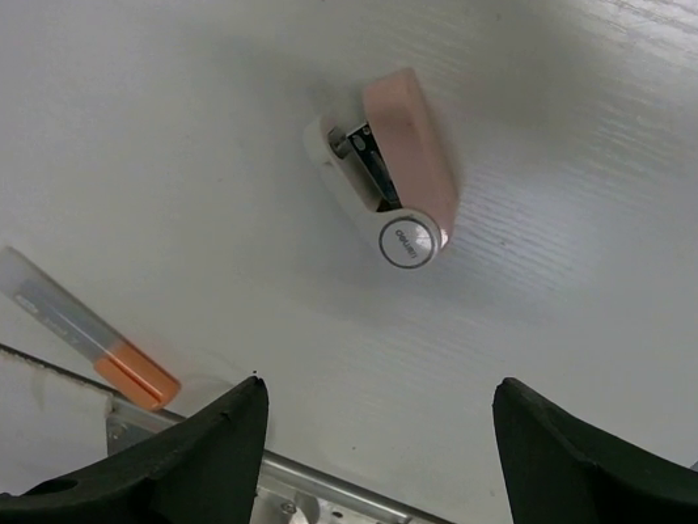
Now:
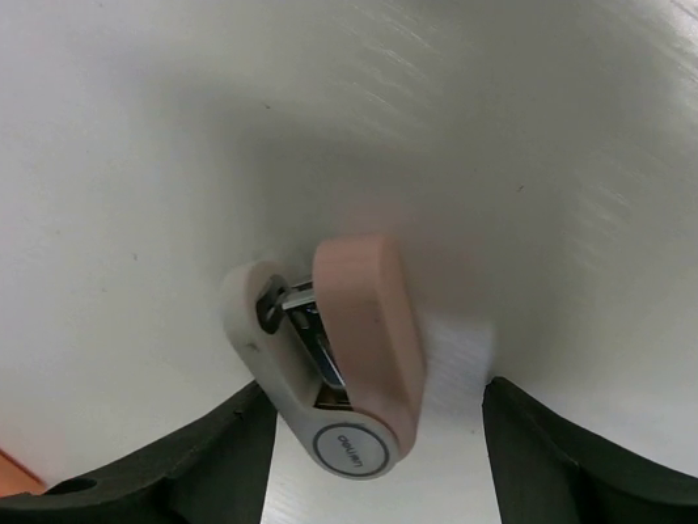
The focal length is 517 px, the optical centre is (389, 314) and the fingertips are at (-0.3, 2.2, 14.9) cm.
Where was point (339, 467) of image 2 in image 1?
[400, 261]
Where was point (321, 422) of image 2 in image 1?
[383, 221]
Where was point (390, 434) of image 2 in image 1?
[433, 223]
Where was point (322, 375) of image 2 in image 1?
[381, 190]
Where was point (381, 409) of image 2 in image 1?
[424, 203]
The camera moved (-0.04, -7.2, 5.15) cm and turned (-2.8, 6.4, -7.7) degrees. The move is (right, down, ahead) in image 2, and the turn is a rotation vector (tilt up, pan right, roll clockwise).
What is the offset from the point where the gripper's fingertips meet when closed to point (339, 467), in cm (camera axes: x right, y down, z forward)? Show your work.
In image 1: (400, 261)
Lens distortion: small
Without the rotation = (400, 261) rotated by (2.8, -6.4, 7.7) degrees = (351, 233)
Parallax in y = 233 − 467 = -234 px
Pixels from centre = 233 − 314 = -81 px
Depth = (focal length × move down − pixels from centre × move ahead) / parallax = (517 × (-7.2) − (-81) × 5.15) / (-234) = (-3722.4 − (-417.15)) / (-234) = -3305.25 / (-234) = 14.1 cm
Right of the camera = (x − centre x) × depth / focal length = (339 − 389) × 14.1 / 517 = -1.4 cm
Down from the camera = (y − centre y) × depth / focal length = (467 − 314) × 14.1 / 517 = 4.2 cm
From the fingertips = (right, down, depth) − fingertips = (-1.4, 4.2, 14.1) − (-0.3, 2.2, 14.9) = (-1.1, 2.0, -0.8) cm
Between the fingers? yes
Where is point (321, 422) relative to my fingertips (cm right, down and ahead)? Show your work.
In image 1: (383, 221)
Lens distortion: small
Without the rotation = (383, 221) rotated by (2.8, -6.4, 7.7) degrees = (339, 190)
Parallax in y = 190 − 422 = -232 px
Pixels from centre = 190 − 314 = -124 px
Depth = (focal length × move down − pixels from centre × move ahead) / parallax = (517 × (-7.2) − (-124) × 5.15) / (-232) = (-3722.4 − (-638.6)) / (-232) = -3083.8 / (-232) = 13.3 cm
Right of the camera = (x − centre x) × depth / focal length = (321 − 389) × 13.3 / 517 = -1.7 cm
Down from the camera = (y − centre y) × depth / focal length = (422 − 314) × 13.3 / 517 = 2.8 cm
From the fingertips = (right, down, depth) − fingertips = (-1.7, 2.8, 13.3) − (-0.3, 2.2, 14.9) = (-1.4, 0.6, -1.6) cm
Between the fingers? yes
